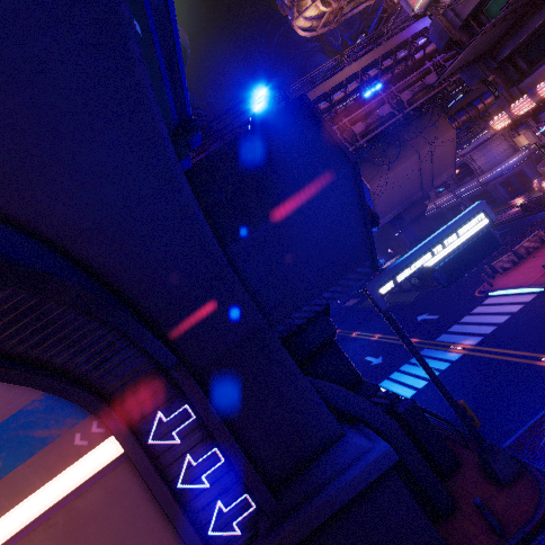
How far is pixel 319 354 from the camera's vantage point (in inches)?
564

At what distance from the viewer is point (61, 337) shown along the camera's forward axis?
7.05 meters

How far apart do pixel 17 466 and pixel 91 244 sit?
6.98 metres

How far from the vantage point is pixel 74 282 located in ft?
18.4

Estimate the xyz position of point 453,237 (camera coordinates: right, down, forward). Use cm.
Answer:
(611, -123, 1297)

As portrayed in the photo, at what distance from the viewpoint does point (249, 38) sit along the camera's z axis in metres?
72.4

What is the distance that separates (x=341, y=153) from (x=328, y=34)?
60758 millimetres

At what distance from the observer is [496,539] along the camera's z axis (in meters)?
10.5

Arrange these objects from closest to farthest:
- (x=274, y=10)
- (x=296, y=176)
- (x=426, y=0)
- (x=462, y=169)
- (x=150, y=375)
(x=150, y=375) → (x=296, y=176) → (x=426, y=0) → (x=462, y=169) → (x=274, y=10)

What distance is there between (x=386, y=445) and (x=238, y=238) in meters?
6.85

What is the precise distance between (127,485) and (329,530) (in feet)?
18.3

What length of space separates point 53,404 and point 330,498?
7.47 meters

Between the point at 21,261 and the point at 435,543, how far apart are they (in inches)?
464

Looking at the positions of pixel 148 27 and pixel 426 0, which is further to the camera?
pixel 426 0

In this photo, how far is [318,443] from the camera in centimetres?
1030

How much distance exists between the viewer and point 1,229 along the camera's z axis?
4.25 m

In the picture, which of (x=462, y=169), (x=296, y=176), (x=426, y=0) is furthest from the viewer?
(x=462, y=169)

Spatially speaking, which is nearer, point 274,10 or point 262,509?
point 262,509

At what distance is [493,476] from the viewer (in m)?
12.2

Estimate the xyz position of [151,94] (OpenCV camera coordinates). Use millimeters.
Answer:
(-1524, -2229, 4335)

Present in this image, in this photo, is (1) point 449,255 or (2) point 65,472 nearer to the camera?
(2) point 65,472

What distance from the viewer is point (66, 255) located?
6.10 m

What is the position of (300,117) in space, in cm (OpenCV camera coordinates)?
(79, -476, 1111)
